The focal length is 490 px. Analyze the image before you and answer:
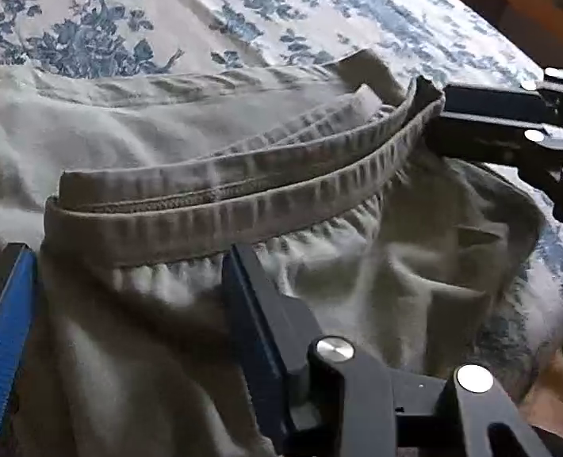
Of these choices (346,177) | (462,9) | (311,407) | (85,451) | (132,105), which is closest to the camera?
(311,407)

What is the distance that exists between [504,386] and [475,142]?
94 mm

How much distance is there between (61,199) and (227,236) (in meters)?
0.045

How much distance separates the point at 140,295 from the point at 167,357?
18 mm

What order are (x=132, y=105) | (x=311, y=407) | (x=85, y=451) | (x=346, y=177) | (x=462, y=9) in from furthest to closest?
1. (x=462, y=9)
2. (x=132, y=105)
3. (x=346, y=177)
4. (x=85, y=451)
5. (x=311, y=407)

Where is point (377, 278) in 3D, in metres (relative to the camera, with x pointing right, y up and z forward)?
(0.033, -0.017, 0.163)

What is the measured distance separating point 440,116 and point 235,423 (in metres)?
0.129

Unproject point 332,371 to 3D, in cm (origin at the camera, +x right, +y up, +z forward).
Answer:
(1.0, -2.4, 8.0)

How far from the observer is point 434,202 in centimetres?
18.7

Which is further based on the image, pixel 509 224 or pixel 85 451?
pixel 509 224

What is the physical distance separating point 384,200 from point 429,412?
10.7 cm

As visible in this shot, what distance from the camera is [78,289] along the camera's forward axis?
12.0 cm

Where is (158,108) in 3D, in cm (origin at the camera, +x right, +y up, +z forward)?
(-5.1, 5.0, 19.5)

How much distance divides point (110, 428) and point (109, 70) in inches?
6.45

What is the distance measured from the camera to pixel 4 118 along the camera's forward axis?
5.76 inches

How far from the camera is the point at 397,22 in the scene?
32.8cm

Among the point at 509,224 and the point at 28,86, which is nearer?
the point at 28,86

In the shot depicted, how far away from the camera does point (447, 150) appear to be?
0.598 feet

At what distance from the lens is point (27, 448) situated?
0.112m

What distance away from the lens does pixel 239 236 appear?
135mm

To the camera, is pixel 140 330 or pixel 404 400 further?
pixel 140 330

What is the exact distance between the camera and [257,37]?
0.260 meters

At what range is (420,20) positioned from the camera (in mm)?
342
